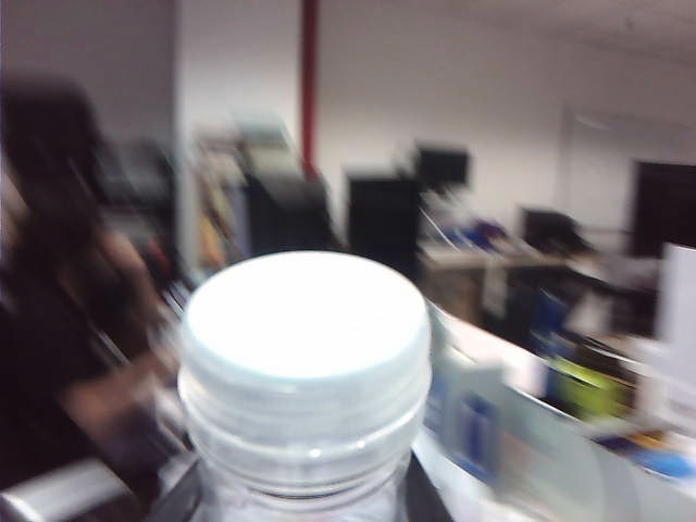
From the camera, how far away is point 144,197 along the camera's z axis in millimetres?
2632

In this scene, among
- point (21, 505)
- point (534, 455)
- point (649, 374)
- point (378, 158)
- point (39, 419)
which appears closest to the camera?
point (21, 505)

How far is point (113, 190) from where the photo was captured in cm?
256.8

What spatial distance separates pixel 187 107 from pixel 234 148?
30.6cm

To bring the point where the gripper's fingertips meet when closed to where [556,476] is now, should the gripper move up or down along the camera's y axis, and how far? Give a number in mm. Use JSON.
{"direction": "down", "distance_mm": 336}

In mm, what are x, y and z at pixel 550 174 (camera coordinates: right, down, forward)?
(1597, -690, 4034)

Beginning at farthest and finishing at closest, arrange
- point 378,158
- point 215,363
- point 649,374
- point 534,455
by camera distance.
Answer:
point 378,158 > point 649,374 > point 534,455 > point 215,363

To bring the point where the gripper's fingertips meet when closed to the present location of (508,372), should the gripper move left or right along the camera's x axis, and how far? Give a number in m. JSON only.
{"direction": "right", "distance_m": 0.298}

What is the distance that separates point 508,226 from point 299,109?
195.1 cm

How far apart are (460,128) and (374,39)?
891 mm

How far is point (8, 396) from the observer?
1260 mm

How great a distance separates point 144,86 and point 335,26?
3.951 ft

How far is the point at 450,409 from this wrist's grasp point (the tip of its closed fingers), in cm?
85.1

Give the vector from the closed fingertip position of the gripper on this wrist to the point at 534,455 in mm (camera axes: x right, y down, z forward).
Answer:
(333, 315, 799)

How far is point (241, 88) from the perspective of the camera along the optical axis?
267.4 centimetres

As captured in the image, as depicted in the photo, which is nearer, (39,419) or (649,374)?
(649,374)

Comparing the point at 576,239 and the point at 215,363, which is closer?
the point at 215,363

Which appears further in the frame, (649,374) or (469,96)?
(469,96)

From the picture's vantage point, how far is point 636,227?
8.530ft

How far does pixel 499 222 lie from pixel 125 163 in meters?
2.667

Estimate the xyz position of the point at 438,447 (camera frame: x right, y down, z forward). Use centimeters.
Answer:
(15.3, 34.2, 90.1)

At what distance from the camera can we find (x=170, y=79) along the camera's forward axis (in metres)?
2.678

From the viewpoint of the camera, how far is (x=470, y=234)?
12.279 feet

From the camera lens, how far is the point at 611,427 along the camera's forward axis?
1.023 metres

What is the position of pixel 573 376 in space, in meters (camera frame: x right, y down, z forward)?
(0.459, 0.246, 1.039)

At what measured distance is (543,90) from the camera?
387.8cm

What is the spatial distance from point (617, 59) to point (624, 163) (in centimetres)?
87.2
